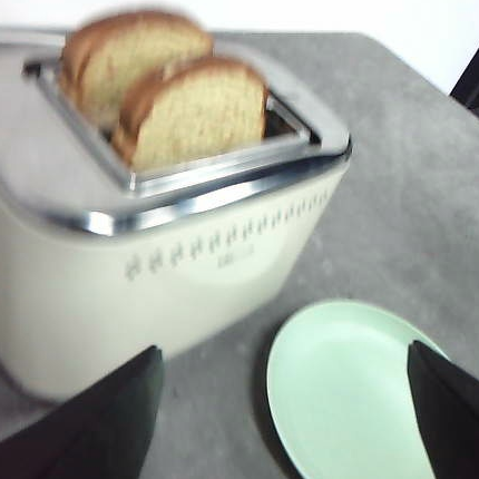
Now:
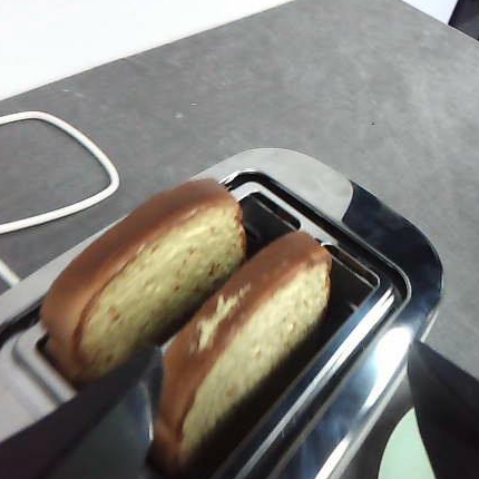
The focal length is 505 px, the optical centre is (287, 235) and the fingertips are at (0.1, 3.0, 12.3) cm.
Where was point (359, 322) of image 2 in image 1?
[280, 142]
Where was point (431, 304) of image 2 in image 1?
[336, 153]
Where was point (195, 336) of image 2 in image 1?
[160, 72]
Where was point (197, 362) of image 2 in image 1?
[157, 84]
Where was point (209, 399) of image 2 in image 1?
[161, 127]
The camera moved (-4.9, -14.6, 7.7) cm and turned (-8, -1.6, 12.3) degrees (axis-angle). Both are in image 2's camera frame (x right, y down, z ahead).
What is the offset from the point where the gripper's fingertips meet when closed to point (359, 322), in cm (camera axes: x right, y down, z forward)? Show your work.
Match in image 1: (280, 142)
Lens distortion: small
Corrected for the turn = (280, 142) rotated by (8, 1.6, -12.3) degrees = (266, 70)
Shift in y = 70 - 322 = -252 px
Pixels from centre = 70 - 235 = -165 px
Depth = (focal length * move down - pixels from centre * move ahead) / shift = (505 * (-14.6) - (-165) * 7.7) / (-252) = (-7373 - (-1270.5)) / (-252) = -6102.5 / (-252) = 24.2 cm
Right of the camera = (x - centre x) * depth / focal length = (359 - 287) * 24.2 / 505 = 3.5 cm
Down from the camera = (y - centre y) * depth / focal length = (322 - 235) * 24.2 / 505 = 4.2 cm
From the fingertips = (right, down, depth) - fingertips = (3.5, 4.2, 24.2) - (0.1, 3.0, 12.3) = (3.4, 1.2, 11.9) cm
Between the fingers? no
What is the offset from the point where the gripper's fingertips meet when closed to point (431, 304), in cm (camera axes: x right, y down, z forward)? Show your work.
Match in image 1: (336, 153)
Lens distortion: small
Corrected for the turn = (336, 153) rotated by (8, 1.6, -12.3) degrees = (325, 68)
Shift in y = 68 - 304 = -236 px
Pixels from centre = 68 - 235 = -167 px
Depth = (focal length * move down - pixels from centre * move ahead) / shift = (505 * (-14.6) - (-167) * 7.7) / (-236) = (-7373 - (-1285.9)) / (-236) = -6087.1 / (-236) = 25.8 cm
Right of the camera = (x - centre x) * depth / focal length = (431 - 287) * 25.8 / 505 = 7.4 cm
Down from the camera = (y - centre y) * depth / focal length = (304 - 235) * 25.8 / 505 = 3.5 cm
From the fingertips = (right, down, depth) - fingertips = (7.4, 3.5, 25.8) - (0.1, 3.0, 12.3) = (7.3, 0.5, 13.5) cm
Between the fingers? no
